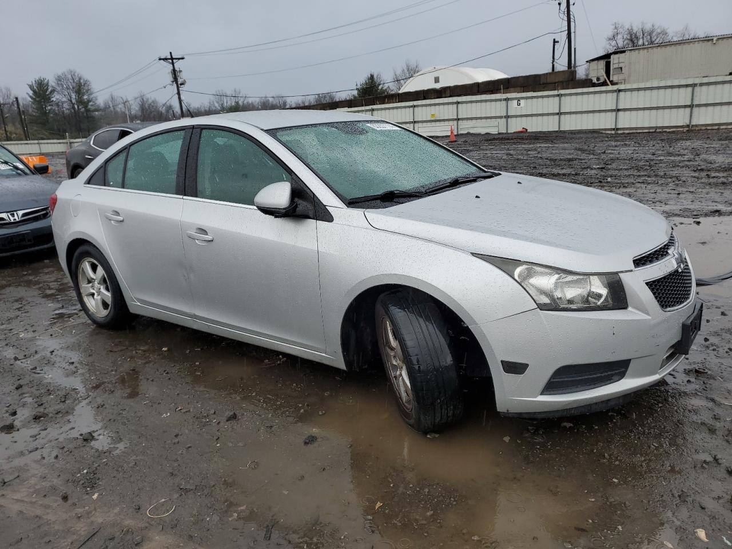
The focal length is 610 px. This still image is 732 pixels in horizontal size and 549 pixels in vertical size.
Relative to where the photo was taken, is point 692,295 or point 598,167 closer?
point 692,295

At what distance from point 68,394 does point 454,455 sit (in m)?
2.64

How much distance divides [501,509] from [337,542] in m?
0.73

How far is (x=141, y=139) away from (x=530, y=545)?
3892 millimetres

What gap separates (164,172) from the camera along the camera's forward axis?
4348 mm

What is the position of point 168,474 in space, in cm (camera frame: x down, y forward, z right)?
(100, 308, -99)

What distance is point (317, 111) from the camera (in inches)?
177

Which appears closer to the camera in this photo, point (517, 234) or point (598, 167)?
point (517, 234)

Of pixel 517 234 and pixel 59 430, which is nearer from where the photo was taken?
pixel 517 234

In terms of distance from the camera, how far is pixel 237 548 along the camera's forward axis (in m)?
2.53

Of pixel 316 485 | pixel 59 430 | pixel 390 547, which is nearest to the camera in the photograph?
pixel 390 547

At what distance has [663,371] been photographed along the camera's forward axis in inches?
116

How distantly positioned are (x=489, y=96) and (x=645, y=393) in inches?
1089

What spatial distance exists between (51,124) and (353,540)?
8805 centimetres

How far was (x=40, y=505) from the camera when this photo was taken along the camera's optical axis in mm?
2906

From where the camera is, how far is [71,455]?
3.34m

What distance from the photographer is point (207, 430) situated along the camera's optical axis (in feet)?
11.5

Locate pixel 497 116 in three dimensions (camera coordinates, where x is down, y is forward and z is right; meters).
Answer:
(-7.42, 28.80, 6.16)

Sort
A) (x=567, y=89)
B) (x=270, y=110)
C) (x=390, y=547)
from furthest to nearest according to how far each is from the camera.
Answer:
(x=567, y=89) > (x=270, y=110) > (x=390, y=547)

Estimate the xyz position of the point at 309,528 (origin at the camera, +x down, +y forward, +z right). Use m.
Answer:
(1.09, 2.62, -0.24)

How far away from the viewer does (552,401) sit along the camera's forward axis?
2.80 meters

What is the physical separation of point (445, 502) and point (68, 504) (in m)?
1.77

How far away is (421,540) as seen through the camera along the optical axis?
250 centimetres
